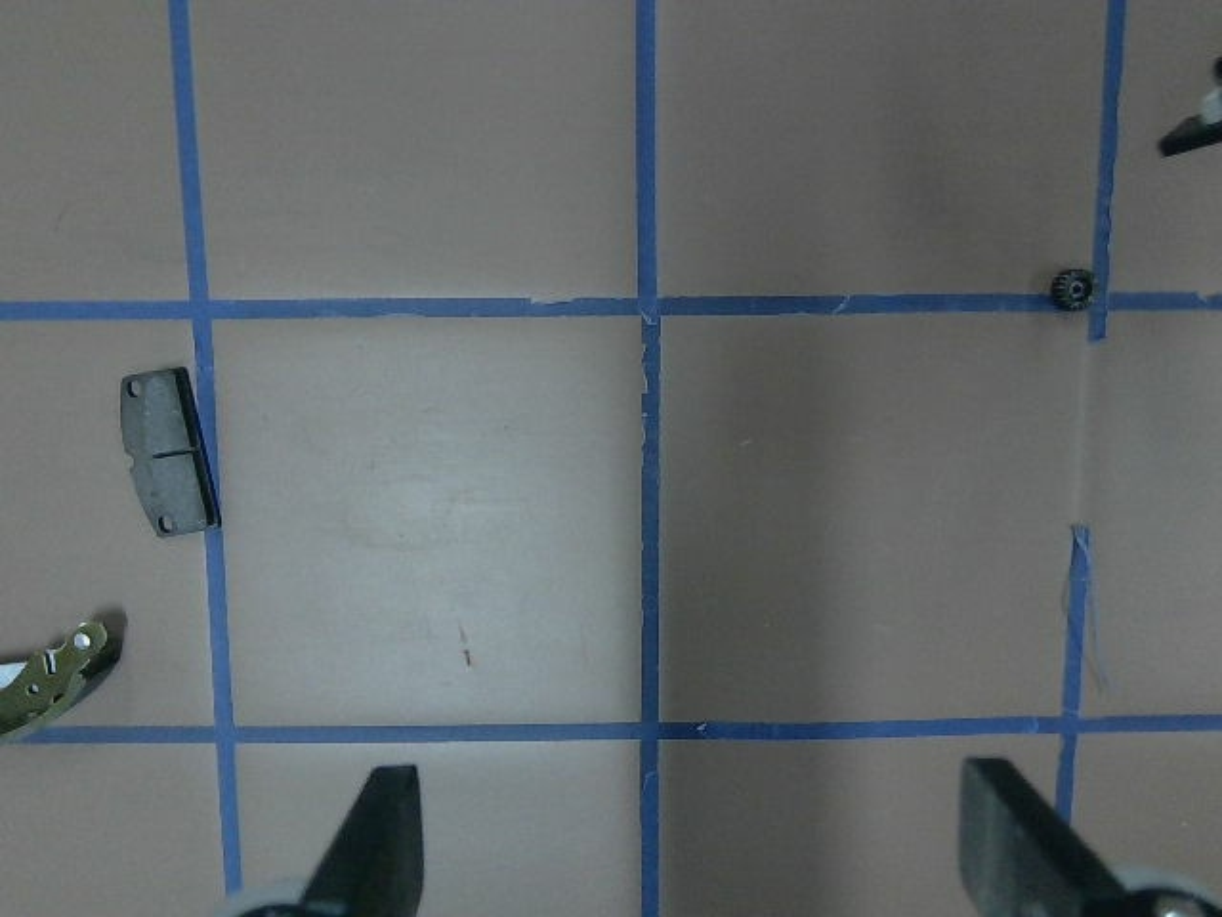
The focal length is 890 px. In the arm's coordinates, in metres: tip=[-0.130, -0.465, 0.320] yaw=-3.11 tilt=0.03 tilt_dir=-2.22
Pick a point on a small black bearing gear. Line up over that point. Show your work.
Small black bearing gear: pixel (1072, 291)
Going straight down, the gripper lands at: (632, 513)
Error right in the image ≈ 0.235 m
Error up in the image ≈ 0.115 m
Image right, in the arm's axes = (cos(yaw), sin(yaw)) = (cos(-3.11), sin(-3.11)) = (-1.000, -0.032)
Image up, in the arm's axes = (-sin(yaw), cos(yaw)) = (0.032, -1.000)
Move = error right * image right + error up * image up = 0.235 * (-1.000, -0.032) + 0.115 * (0.032, -1.000) = (-0.231, -0.123) m
Goal = tip + move = (-0.130, -0.465) + (-0.231, -0.123) = (-0.361, -0.588) m
Distance to move = sqrt((-0.231)^2 + (-0.123)^2) = 0.262 m
Lined up to begin with (within 0.02 m)? 0.262 >= 0.02, so no
